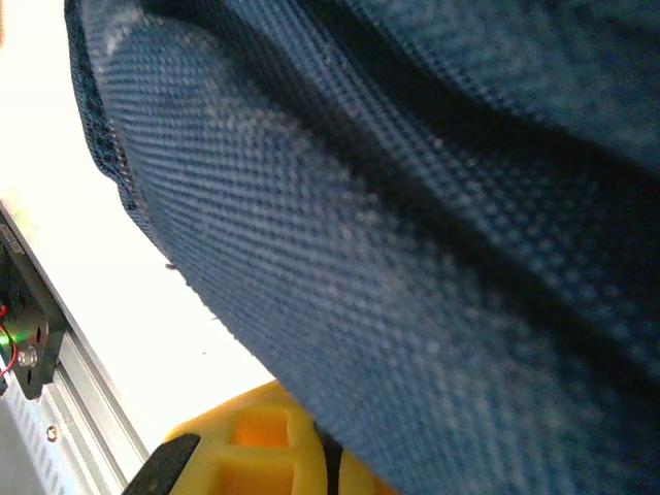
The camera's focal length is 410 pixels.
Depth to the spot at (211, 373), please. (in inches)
6.4

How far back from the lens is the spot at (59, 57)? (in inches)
9.6

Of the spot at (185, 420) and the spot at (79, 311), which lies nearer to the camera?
spot at (185, 420)

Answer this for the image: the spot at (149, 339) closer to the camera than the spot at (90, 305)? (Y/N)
Y.

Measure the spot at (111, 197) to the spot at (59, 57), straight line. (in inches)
4.3

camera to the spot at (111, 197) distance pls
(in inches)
8.2

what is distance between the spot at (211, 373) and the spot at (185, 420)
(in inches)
1.2

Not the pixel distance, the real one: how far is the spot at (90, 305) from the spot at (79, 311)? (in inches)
0.6

